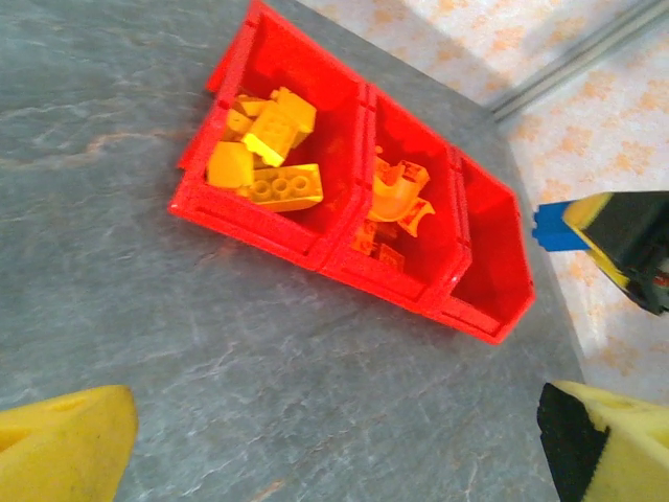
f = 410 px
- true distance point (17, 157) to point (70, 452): 242 mm.
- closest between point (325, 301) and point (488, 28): Point (325, 301).
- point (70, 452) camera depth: 76 mm.
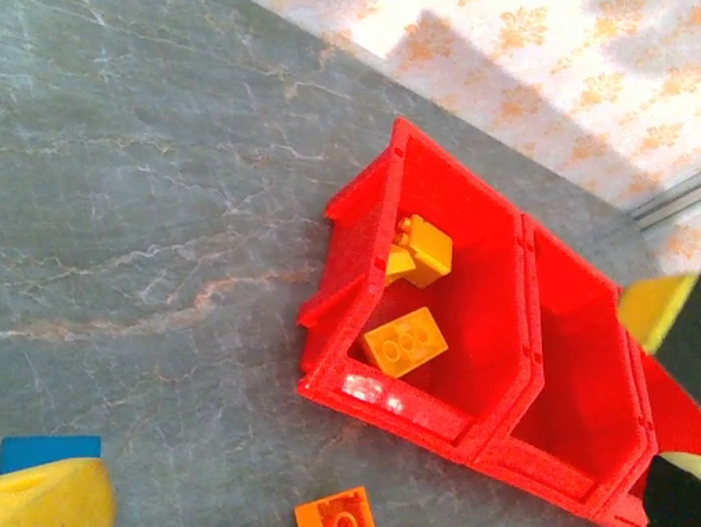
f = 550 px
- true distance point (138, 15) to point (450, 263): 268 mm.
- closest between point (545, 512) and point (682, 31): Point (545, 512).
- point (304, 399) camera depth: 305 mm.
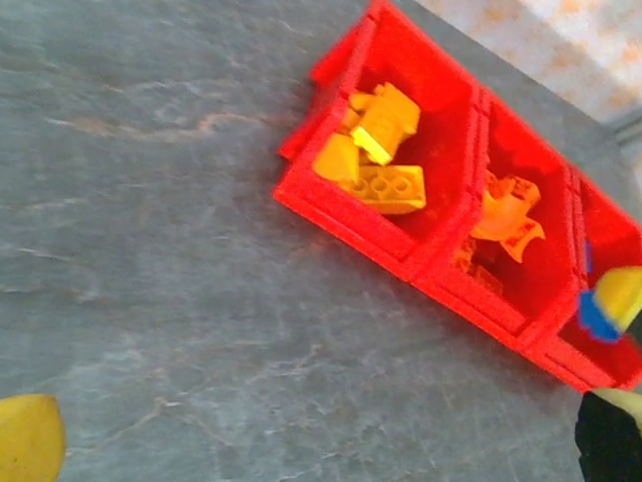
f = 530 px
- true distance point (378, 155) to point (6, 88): 229 mm.
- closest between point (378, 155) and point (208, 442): Point (208, 442).
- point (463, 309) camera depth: 393 mm.
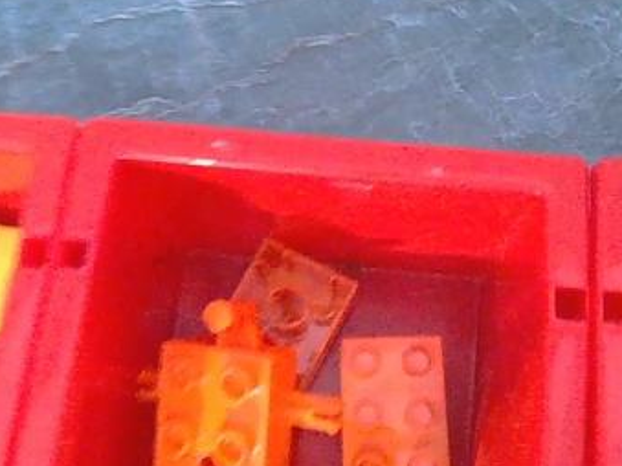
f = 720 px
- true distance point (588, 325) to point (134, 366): 115 mm.
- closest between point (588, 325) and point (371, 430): Point (588, 325).
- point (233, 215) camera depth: 198 mm.
